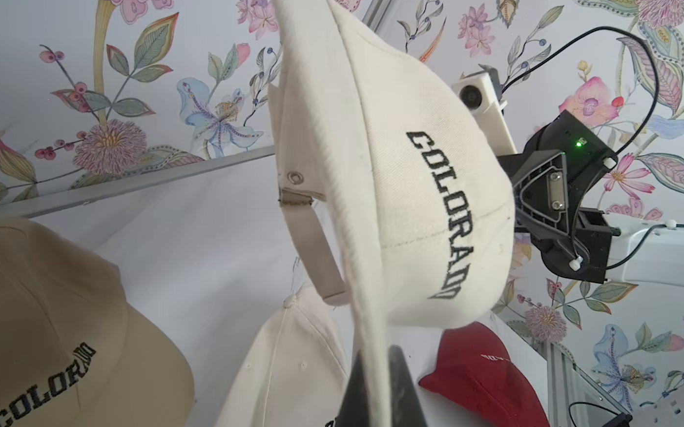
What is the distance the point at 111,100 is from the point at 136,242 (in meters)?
0.175

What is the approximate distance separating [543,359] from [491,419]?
35.9 centimetres

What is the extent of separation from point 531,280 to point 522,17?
53.2 cm

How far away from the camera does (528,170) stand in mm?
233

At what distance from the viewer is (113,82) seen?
1.447 feet

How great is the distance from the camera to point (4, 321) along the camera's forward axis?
0.257 metres

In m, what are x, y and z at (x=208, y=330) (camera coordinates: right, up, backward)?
(-0.150, -0.123, -0.417)

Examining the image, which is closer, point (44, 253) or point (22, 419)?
point (22, 419)

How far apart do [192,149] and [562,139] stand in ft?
1.898

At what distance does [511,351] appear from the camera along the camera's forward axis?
0.650 m

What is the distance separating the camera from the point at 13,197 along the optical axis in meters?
0.437

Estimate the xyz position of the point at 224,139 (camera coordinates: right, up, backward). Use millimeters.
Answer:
(-225, 139, -667)

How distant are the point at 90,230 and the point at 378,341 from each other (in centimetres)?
47.4

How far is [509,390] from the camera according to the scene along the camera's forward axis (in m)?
0.451

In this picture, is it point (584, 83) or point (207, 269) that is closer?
point (207, 269)

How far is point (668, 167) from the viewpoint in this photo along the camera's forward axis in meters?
0.528

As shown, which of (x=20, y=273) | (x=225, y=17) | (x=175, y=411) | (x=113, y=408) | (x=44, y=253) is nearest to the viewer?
(x=20, y=273)

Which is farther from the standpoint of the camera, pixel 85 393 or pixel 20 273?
pixel 85 393

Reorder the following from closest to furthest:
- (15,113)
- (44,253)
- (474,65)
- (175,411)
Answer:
(44,253), (175,411), (15,113), (474,65)

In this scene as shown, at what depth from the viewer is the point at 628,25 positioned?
49.8 cm

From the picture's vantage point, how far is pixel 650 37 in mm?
487

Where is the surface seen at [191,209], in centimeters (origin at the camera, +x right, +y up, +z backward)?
(-22.0, 0.9, -52.6)

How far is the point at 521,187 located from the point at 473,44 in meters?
0.535
